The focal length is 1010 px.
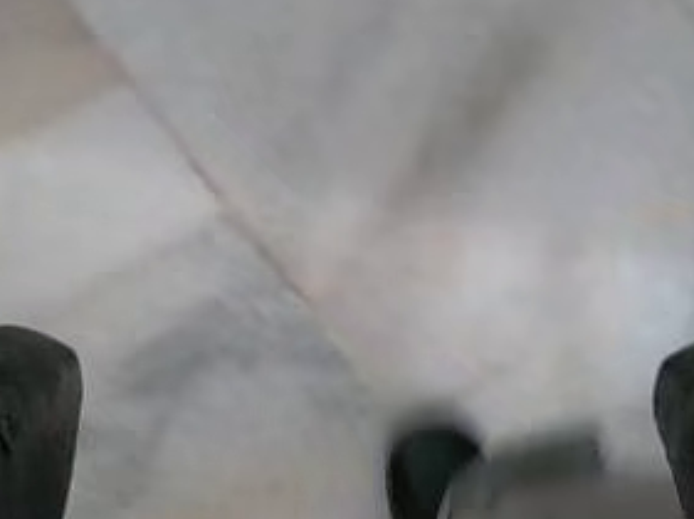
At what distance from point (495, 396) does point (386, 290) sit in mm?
97

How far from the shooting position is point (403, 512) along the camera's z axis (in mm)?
623

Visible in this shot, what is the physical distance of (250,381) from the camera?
0.645 metres

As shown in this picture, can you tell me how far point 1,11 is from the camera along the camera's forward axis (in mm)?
672

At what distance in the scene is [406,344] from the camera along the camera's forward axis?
64.9cm

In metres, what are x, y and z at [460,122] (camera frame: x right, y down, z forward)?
(0.074, -0.089, 0.667)

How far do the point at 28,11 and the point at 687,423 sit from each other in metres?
0.651

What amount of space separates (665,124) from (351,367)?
259mm

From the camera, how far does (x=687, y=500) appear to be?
0.321 feet

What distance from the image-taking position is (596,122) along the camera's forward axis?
0.670m

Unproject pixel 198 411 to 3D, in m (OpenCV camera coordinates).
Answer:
(-0.095, 0.099, 0.642)

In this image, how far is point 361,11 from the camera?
0.674 m

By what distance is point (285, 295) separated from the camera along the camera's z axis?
652 millimetres

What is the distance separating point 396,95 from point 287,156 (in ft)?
0.269

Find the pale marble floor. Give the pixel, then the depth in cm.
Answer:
(319, 65), 67.0 cm
